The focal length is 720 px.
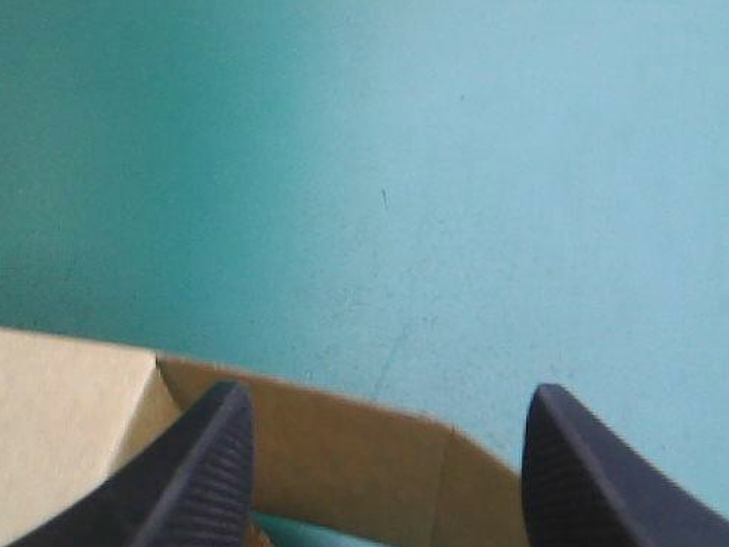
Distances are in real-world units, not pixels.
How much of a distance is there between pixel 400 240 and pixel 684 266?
17.4 centimetres

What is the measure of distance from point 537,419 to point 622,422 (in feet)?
1.09

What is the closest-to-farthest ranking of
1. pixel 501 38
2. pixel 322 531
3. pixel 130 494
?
pixel 130 494 → pixel 322 531 → pixel 501 38

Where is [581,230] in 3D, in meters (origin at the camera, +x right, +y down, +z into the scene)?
(0.137, -0.027, 0.456)

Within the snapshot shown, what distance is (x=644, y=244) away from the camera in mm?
449

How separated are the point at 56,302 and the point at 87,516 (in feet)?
1.38

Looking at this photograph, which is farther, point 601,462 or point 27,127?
point 27,127

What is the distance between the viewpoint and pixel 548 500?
0.349 ft

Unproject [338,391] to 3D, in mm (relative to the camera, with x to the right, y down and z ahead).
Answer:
(-15, 70, 433)

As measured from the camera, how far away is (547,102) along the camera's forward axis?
0.49m

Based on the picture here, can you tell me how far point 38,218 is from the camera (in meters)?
0.49

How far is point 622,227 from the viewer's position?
0.45 m

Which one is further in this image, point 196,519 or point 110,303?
point 110,303

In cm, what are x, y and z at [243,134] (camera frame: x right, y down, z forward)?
(-8.4, -9.6, 49.9)

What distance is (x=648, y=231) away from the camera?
452 millimetres

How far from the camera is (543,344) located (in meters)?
0.43

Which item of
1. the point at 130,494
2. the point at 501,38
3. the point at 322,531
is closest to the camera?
the point at 130,494

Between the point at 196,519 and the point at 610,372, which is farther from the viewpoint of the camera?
the point at 610,372

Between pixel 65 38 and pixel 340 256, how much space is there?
10.75 inches

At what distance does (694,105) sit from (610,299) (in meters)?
0.15

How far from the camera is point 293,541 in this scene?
40.8 cm

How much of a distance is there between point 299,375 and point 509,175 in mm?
186

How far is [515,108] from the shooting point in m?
0.49
